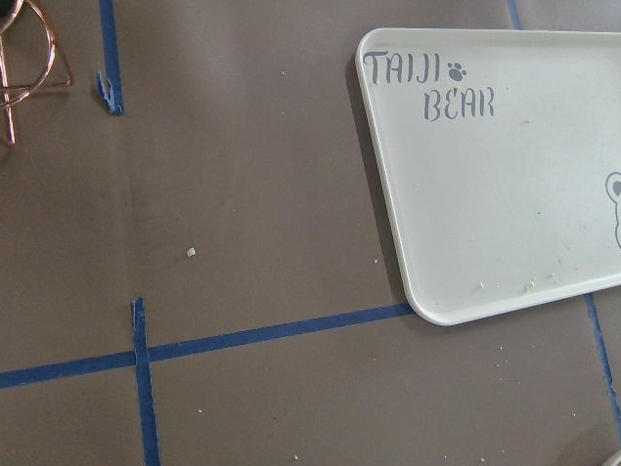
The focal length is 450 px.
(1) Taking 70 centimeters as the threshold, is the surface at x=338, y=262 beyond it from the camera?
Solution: no
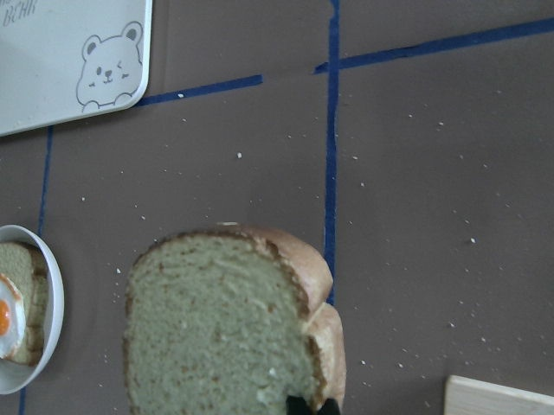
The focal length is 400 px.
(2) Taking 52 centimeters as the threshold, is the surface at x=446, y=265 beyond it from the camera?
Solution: no
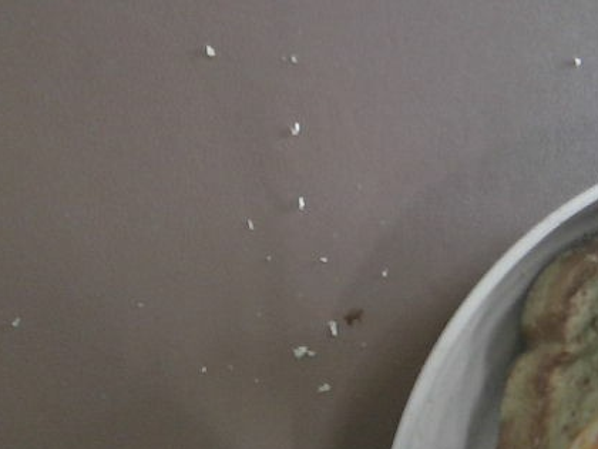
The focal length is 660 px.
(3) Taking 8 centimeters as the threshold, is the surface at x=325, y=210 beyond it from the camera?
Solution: yes
